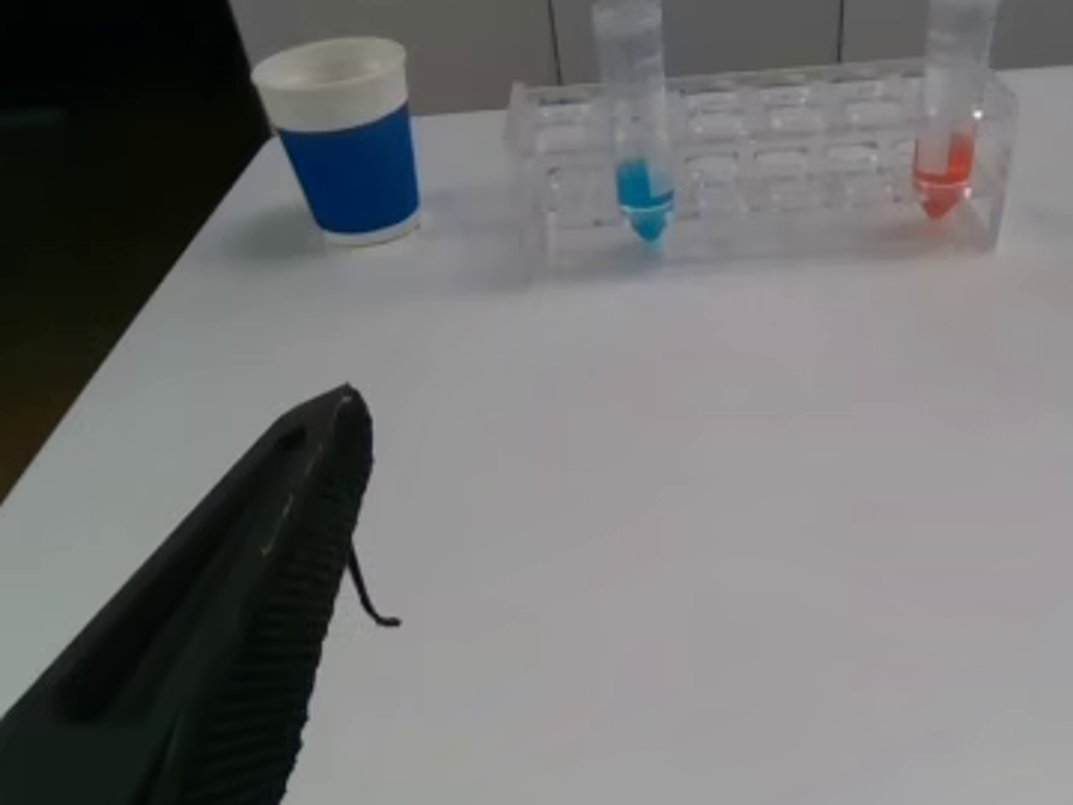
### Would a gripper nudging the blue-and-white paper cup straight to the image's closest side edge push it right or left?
left

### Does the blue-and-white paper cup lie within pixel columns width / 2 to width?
no

